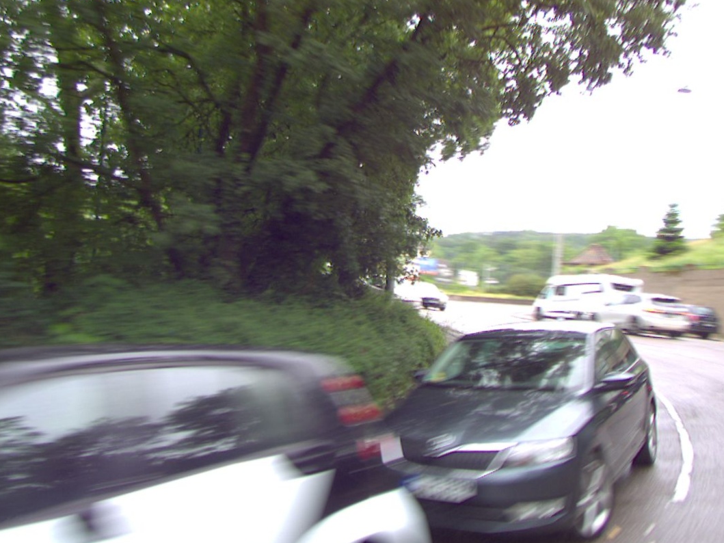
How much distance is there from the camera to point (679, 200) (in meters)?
45.4

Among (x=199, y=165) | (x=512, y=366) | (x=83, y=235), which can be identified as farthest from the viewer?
(x=83, y=235)

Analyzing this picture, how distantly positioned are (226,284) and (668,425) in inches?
262

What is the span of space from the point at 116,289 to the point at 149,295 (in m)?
1.09

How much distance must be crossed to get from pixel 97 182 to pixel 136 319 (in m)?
3.22

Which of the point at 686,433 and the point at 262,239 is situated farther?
the point at 262,239

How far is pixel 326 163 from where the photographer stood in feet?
33.3

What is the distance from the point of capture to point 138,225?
37.6 ft

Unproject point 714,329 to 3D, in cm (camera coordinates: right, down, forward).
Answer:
(1515, 244, 3054)

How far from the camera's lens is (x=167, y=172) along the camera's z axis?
32.3 ft

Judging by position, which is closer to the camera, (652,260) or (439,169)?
(439,169)

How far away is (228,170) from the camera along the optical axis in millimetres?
10326

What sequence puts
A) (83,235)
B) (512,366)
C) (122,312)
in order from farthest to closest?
(83,235), (122,312), (512,366)

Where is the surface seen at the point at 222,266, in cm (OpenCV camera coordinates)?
(-216, -7, 1028)

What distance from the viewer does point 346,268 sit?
13170 millimetres

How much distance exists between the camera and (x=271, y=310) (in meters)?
10.9

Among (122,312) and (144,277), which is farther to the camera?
(144,277)

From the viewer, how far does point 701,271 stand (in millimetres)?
36804

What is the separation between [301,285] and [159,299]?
12.0ft

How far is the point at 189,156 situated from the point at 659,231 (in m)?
41.3

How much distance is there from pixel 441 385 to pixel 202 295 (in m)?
5.36

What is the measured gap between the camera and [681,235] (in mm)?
44855

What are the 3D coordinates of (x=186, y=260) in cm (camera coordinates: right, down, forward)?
(-342, -19, 1297)
